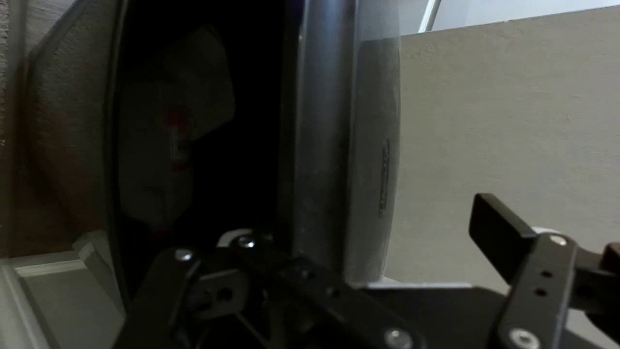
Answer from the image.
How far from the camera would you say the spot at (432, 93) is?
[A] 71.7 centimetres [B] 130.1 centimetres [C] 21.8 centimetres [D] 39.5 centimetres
A

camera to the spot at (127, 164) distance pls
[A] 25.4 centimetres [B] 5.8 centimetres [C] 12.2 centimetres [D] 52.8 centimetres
D

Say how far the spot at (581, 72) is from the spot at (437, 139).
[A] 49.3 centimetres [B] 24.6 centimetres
B

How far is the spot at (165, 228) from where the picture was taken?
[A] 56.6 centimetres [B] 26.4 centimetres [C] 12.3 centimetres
A

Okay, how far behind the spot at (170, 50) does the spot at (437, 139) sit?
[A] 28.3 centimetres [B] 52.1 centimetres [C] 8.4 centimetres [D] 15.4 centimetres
D

